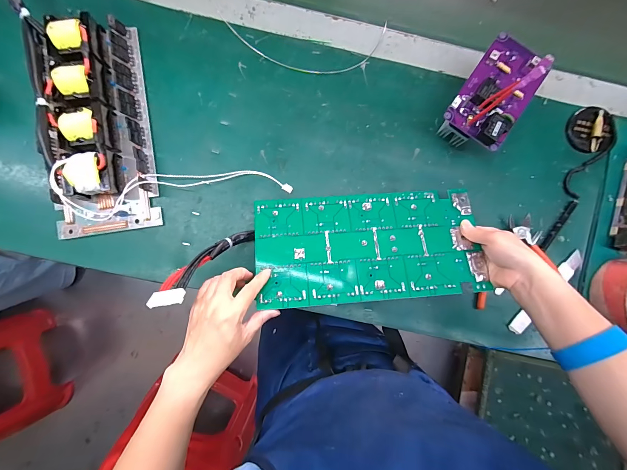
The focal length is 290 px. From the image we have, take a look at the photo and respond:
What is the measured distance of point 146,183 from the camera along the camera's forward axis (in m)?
0.38

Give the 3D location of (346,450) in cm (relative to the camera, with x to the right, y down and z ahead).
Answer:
(2.2, 14.3, 19.0)

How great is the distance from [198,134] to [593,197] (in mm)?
601

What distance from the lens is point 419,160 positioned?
0.44 m

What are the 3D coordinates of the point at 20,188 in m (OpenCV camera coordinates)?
(-0.410, -0.066, 0.402)

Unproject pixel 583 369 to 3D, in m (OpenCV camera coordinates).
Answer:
(0.259, 0.129, 0.275)

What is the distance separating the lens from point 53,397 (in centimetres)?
99.5

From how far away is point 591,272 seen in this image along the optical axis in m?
0.43

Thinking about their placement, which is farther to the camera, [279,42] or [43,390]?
[43,390]

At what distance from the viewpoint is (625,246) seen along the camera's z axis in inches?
16.38

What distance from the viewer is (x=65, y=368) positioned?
1109 mm

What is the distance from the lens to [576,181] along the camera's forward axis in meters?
0.44

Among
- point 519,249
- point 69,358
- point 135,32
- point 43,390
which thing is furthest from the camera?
point 69,358

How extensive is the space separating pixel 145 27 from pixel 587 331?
662mm

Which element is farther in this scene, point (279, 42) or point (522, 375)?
point (522, 375)

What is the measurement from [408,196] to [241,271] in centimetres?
23.8

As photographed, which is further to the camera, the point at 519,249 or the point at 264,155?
the point at 264,155

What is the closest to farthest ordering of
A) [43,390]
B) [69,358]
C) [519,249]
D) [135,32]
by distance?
1. [519,249]
2. [135,32]
3. [43,390]
4. [69,358]

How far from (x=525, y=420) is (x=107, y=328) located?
1589 mm

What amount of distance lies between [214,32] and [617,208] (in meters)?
0.66

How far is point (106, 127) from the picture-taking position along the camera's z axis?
1.253ft

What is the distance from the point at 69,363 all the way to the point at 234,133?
49.61 inches

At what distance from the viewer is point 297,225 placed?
36.9 cm
